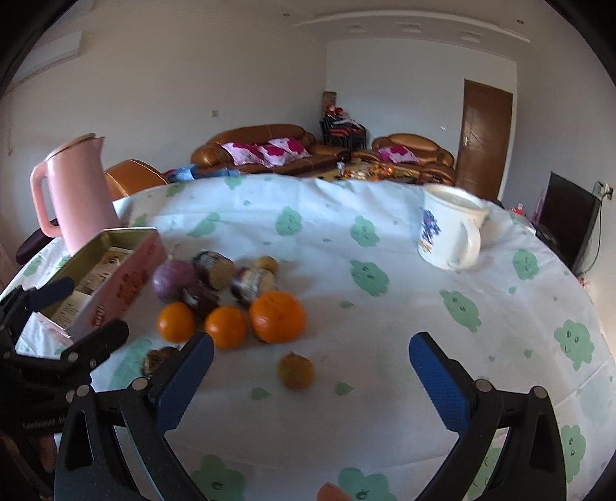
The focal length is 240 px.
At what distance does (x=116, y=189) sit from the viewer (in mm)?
966

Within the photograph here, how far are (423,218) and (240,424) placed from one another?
0.311 meters

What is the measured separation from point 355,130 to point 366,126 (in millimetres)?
369

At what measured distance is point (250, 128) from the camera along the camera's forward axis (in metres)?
2.624

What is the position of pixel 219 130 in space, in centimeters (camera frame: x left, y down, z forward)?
(115.1, -168.7, 245.5)

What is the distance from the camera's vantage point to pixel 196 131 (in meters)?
2.222

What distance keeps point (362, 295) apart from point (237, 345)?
0.448 ft

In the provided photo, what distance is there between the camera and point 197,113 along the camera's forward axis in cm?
211.6

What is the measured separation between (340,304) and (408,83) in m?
4.388

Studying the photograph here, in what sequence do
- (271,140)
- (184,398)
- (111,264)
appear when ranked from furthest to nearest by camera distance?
(271,140) > (111,264) > (184,398)

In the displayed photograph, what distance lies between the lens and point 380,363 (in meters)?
0.177

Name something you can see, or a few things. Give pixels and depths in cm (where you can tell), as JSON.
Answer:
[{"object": "pink kettle", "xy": [81, 192]}, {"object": "small yellow-brown fruit", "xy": [296, 370], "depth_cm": 15.5}, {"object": "white mug", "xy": [450, 236], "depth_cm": 25.7}]

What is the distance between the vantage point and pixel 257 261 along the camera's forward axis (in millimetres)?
265

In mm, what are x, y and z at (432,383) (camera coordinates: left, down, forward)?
(-50, 49, 79)

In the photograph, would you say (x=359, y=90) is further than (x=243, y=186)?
Yes

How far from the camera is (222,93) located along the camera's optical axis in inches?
87.96

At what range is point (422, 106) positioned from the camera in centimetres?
296.2

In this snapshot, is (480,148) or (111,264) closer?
(111,264)
